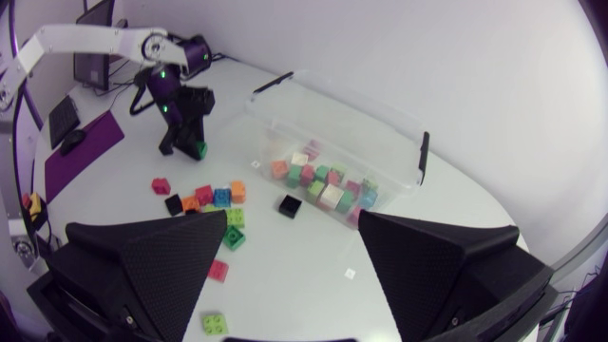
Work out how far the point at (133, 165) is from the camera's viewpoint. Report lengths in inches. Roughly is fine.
17

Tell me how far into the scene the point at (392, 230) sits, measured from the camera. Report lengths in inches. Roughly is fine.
3

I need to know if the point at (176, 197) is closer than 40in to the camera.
Yes.

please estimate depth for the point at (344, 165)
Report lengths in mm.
263

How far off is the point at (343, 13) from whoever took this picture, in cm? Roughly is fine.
51

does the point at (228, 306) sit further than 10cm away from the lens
Yes.

